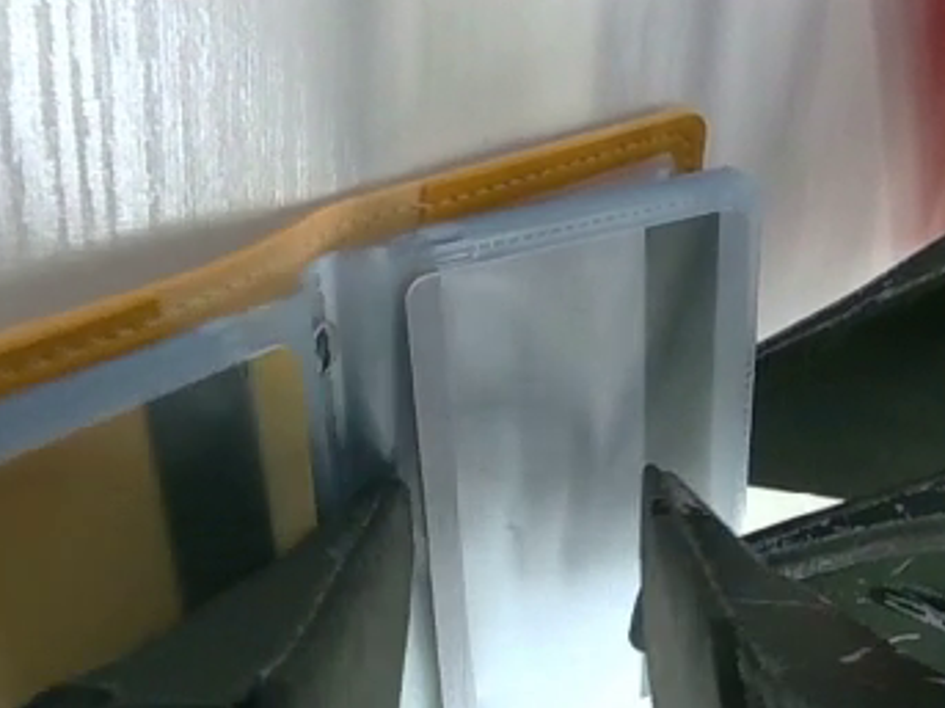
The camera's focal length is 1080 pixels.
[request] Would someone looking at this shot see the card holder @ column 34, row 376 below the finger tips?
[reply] no
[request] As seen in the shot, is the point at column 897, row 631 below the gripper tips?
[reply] yes
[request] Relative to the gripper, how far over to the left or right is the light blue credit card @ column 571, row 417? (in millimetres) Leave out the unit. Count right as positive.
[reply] +7
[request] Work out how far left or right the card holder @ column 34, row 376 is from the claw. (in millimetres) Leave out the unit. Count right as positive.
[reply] -51
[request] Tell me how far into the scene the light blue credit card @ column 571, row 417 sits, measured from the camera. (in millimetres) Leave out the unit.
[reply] 161
